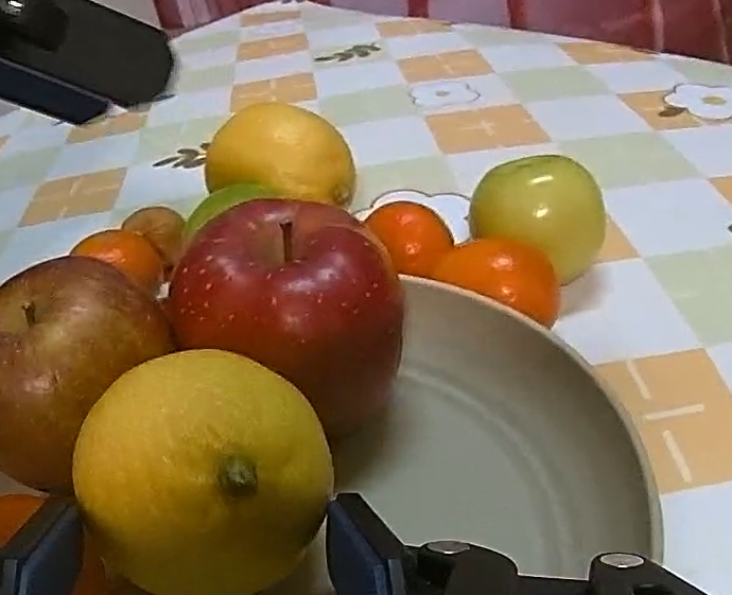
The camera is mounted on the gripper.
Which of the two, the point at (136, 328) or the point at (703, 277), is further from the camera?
The point at (703, 277)
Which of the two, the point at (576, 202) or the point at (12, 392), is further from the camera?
The point at (576, 202)
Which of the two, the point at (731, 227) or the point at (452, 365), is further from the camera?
The point at (731, 227)
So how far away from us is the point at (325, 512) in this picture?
144 mm
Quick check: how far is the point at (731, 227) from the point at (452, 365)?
148 mm
